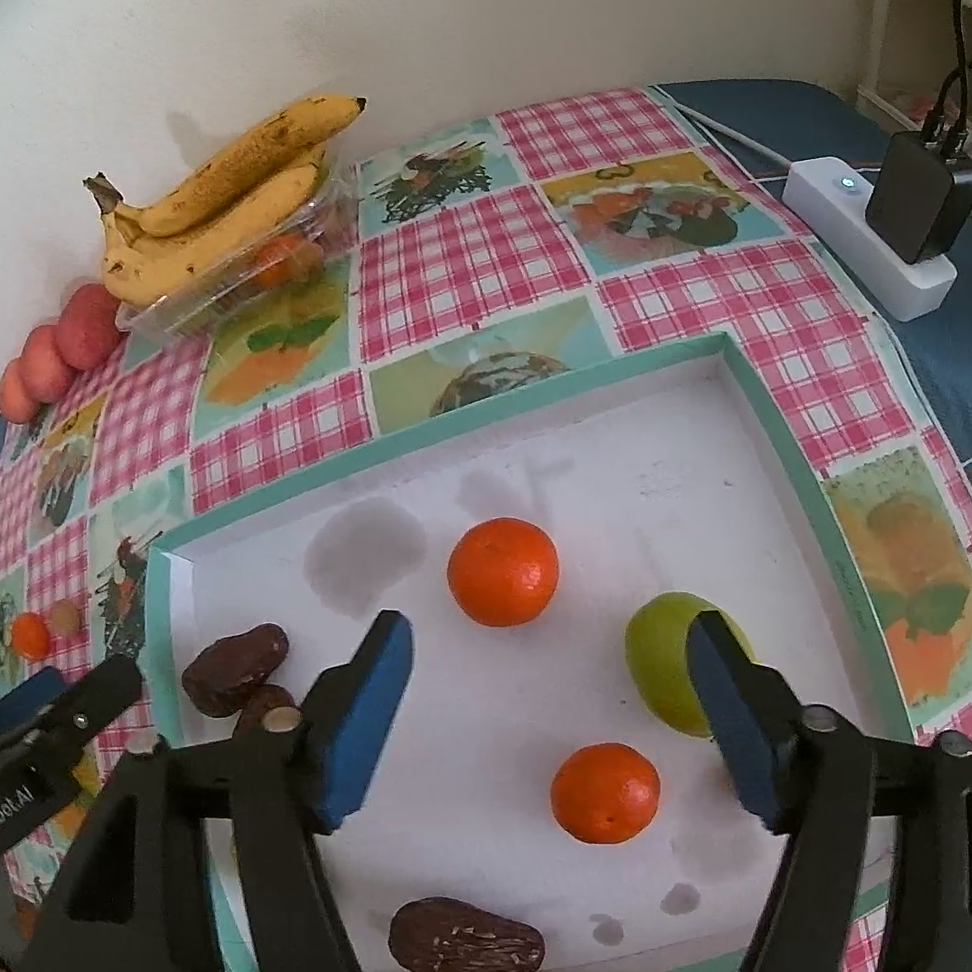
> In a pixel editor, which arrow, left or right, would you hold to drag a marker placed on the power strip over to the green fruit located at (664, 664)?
left
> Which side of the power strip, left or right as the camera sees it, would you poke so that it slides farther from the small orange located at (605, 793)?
left
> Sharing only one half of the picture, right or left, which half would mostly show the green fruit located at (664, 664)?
right
